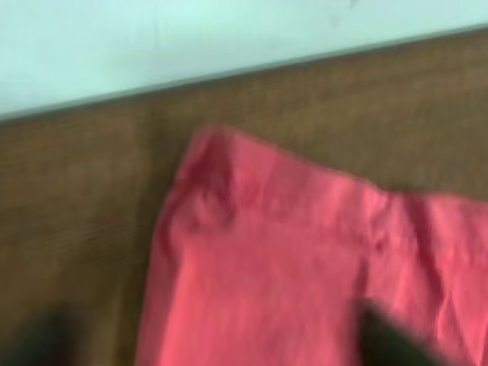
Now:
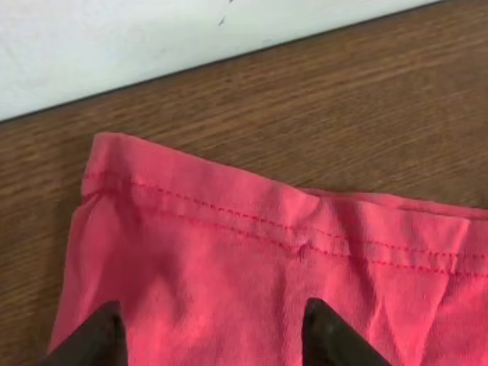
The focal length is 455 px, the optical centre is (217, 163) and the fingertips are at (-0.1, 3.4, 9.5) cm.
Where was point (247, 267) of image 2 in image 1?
[331, 258]
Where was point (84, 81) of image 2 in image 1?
[202, 66]
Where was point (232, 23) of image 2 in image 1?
[344, 23]
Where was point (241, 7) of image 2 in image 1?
[356, 11]
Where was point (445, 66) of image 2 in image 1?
out of view
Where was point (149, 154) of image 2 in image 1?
[251, 149]
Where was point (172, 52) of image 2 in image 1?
[285, 46]
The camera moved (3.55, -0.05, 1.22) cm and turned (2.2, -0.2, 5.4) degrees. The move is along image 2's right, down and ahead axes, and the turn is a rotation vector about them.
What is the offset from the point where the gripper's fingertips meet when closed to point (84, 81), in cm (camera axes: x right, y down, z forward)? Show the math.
In image 1: (202, 66)
Lens distortion: small
Without the rotation = (202, 66) rotated by (-2.2, 0.2, -5.4) degrees = (196, 86)
Shift in x = 196 - 84 = 112 px
Pixels from centre = 196 - 217 = -21 px
Depth = (focal length * move right - pixels from centre * move ahead) / shift = (455 * 3.55 - (-21) * 1.22) / 112 = (1615.25 - (-25.62)) / 112 = 1640.87 / 112 = 14.7 cm
Right of the camera = (x - centre x) * depth / focal length = (84 - 217) * 14.7 / 455 = -4.3 cm
Down from the camera = (y - centre y) * depth / focal length = (81 - 163) * 14.7 / 455 = -2.6 cm
Offset = (right, down, depth) - fingertips = (-4.3, -2.6, 14.7) - (-0.1, 3.4, 9.5) = (-4.2, -6.0, 5.2) cm
Would the fingertips close on that exact spot? no
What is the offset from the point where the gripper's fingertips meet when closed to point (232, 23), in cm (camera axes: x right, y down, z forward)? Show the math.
In image 1: (344, 23)
Lens distortion: small
Without the rotation = (344, 23) rotated by (-2.2, 0.2, -5.4) degrees = (331, 31)
Shift in x = 331 - 232 = 99 px
Pixels from centre = 331 - 217 = 114 px
Depth = (focal length * move right - pixels from centre * move ahead) / shift = (455 * 3.55 - 114 * 1.22) / 99 = (1615.25 - 139.08) / 99 = 1476.17 / 99 = 14.9 cm
Right of the camera = (x - centre x) * depth / focal length = (232 - 217) * 14.9 / 455 = 0.5 cm
Down from the camera = (y - centre y) * depth / focal length = (23 - 163) * 14.9 / 455 = -4.6 cm
Offset = (right, down, depth) - fingertips = (0.5, -4.6, 14.9) - (-0.1, 3.4, 9.5) = (0.6, -8.0, 5.4) cm
Would the fingertips close on that exact spot? no
